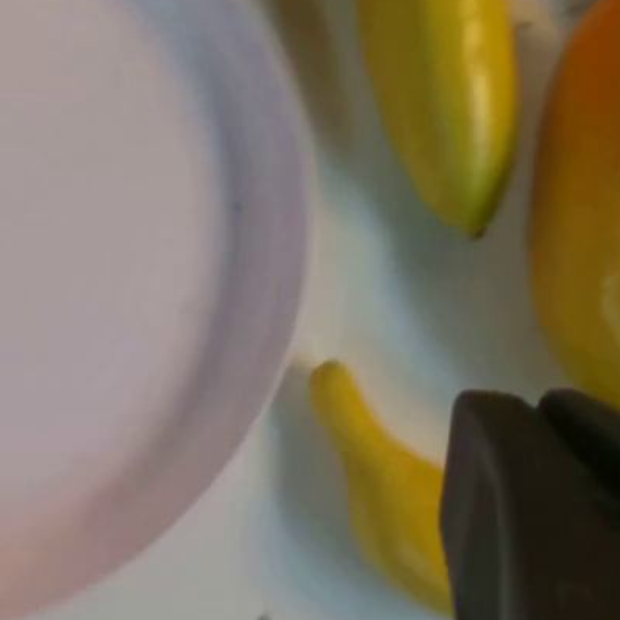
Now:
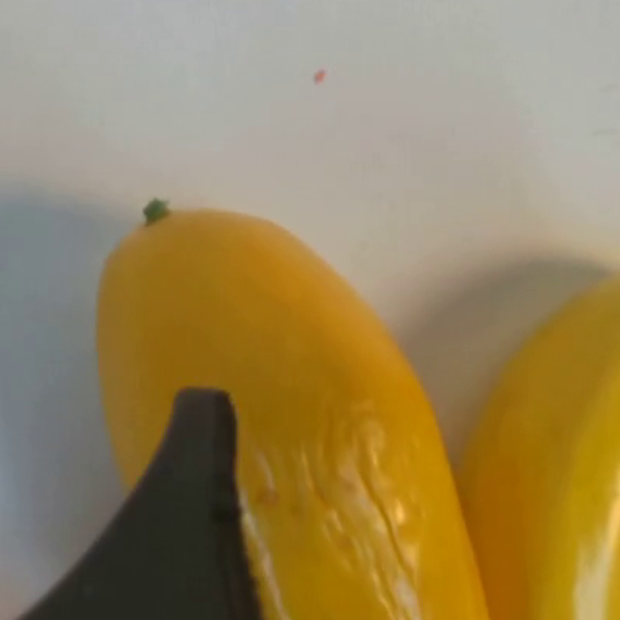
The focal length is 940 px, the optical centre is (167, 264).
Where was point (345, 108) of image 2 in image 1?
out of view
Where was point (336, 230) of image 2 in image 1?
out of view
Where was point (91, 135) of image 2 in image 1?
out of view
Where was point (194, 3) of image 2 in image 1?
out of view
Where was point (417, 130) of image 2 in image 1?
out of view
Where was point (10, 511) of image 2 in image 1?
out of view
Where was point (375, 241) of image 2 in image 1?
out of view
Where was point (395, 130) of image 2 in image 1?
out of view
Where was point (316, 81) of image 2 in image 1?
out of view
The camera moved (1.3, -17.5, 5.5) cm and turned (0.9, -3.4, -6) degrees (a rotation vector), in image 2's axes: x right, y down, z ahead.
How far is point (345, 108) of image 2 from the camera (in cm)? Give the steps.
In image 1: out of view, so can't triangulate
Depth by eye ≈ 22.9 cm
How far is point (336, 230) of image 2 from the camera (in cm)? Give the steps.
In image 1: out of view, so can't triangulate
Depth by eye ≈ 22.7 cm
